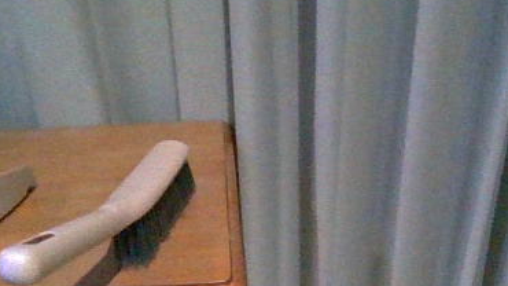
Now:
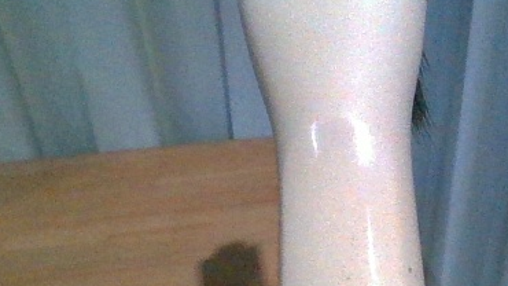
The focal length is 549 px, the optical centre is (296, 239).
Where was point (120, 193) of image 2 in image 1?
[53, 163]
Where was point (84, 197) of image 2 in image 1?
[15, 166]
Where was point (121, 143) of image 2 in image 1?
[63, 120]
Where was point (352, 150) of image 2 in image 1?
out of view
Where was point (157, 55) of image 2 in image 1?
[103, 29]
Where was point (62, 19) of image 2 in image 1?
out of view
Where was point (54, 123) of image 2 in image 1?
out of view
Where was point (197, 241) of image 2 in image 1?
hidden
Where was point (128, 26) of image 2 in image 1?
out of view
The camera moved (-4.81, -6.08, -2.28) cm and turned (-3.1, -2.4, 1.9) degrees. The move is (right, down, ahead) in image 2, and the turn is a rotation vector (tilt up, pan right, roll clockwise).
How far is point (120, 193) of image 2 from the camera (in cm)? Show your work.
In image 1: (53, 163)
Lens distortion: small
Without the rotation = (53, 163) rotated by (3.1, 2.4, -1.9) degrees = (75, 142)
Parallax in y = 142 - 193 = -51 px
Pixels from centre = 142 - 239 = -97 px
Depth = (focal length * move down - pixels from centre * move ahead) / parallax = (549 * (-6.08) - (-97) * (-2.28)) / (-51) = (-3337.92 - 221.16) / (-51) = -3559.08 / (-51) = 69.8 cm
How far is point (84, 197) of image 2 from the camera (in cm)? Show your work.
In image 1: (15, 166)
Lens distortion: small
Without the rotation = (15, 166) rotated by (3.1, 2.4, -1.9) degrees = (39, 146)
Parallax in y = 146 - 197 = -51 px
Pixels from centre = 146 - 239 = -93 px
Depth = (focal length * move down - pixels from centre * move ahead) / parallax = (549 * (-6.08) - (-93) * (-2.28)) / (-51) = (-3337.92 - 212.04) / (-51) = -3549.96 / (-51) = 69.6 cm
